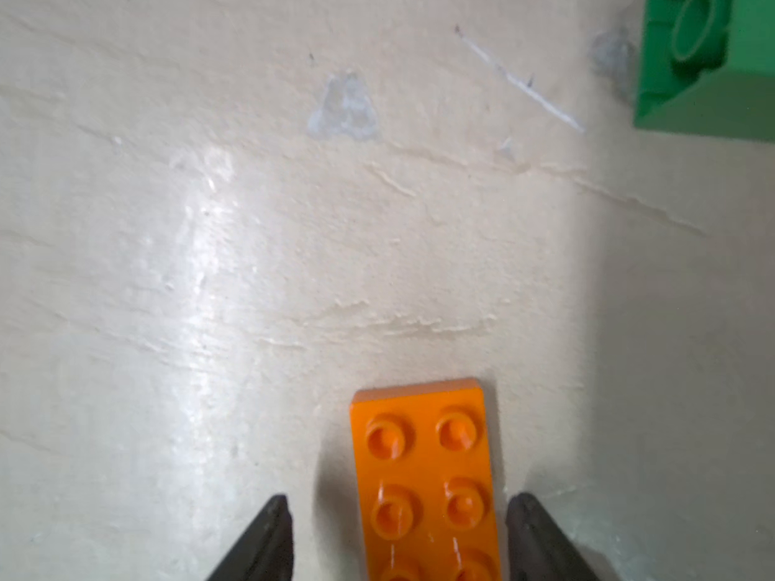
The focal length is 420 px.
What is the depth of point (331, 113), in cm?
10.6
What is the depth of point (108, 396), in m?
0.108
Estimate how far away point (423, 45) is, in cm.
10.5
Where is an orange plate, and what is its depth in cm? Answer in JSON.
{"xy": [422, 454], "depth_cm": 9.7}
